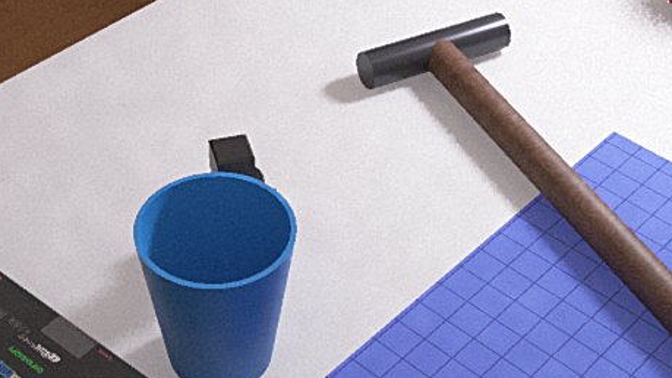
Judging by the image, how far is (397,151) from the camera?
0.804 m

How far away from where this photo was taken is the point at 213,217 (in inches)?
25.71

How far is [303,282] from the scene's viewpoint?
0.717 meters

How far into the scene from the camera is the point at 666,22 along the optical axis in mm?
919

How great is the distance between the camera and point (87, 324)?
0.687 m

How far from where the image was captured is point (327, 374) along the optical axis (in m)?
0.668

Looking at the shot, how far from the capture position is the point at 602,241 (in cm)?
72.3

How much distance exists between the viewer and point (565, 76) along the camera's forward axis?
86.8 centimetres
